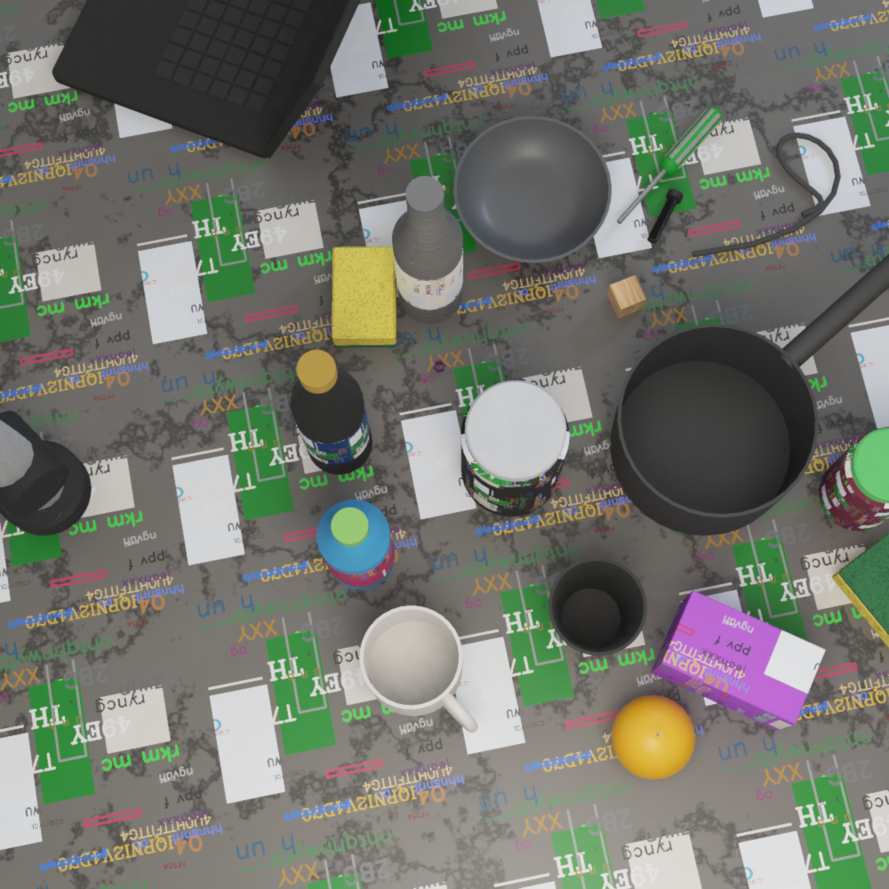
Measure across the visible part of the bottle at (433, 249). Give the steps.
True size ~ 5.8 cm
Opposite edges: (393, 249), (462, 249)
Apparent size = 462 - 393 = 69 px
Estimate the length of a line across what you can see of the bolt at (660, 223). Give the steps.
True size ~ 5.6 cm
Opposite edges: (651, 243), (677, 190)
Apparent size = sqrt((677 - 651)**2 + (243 - 190)**2) = 59 px
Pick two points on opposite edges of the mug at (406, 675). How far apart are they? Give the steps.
True size ~ 8.4 cm
Opposite edges: (367, 683), (461, 664)
Apparent size = sqrt((461 - 367)**2 + (683 - 664)**2) = 96 px
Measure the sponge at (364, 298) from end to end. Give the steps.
True size ~ 9.3 cm
Opposite edges: (364, 246), (364, 347)
Apparent size = 347 - 246 = 101 px
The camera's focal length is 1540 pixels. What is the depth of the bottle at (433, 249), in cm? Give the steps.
Distance = focal length * true size / apparent size = 1540 * 5.8 / 69 = 129.4 cm
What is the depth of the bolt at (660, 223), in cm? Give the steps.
Distance = focal length * true size / apparent size = 1540 * 5.6 / 59 = 146.2 cm
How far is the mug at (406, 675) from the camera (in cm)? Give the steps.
Distance = focal length * true size / apparent size = 1540 * 8.4 / 96 = 134.8 cm
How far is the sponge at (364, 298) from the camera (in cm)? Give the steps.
Distance = focal length * true size / apparent size = 1540 * 9.3 / 101 = 141.8 cm
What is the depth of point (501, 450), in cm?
124.8
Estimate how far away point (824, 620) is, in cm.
135.8
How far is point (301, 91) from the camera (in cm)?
133.1
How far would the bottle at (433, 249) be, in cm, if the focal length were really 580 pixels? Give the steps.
Distance = focal length * true size / apparent size = 580 * 5.8 / 69 = 48.8 cm
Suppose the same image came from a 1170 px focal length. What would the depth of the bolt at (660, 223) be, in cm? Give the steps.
Distance = focal length * true size / apparent size = 1170 * 5.6 / 59 = 111.1 cm
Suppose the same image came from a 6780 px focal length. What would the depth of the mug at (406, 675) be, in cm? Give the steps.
Distance = focal length * true size / apparent size = 6780 * 8.4 / 96 = 593.2 cm
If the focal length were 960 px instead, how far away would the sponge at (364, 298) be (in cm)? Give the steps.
Distance = focal length * true size / apparent size = 960 * 9.3 / 101 = 88.4 cm
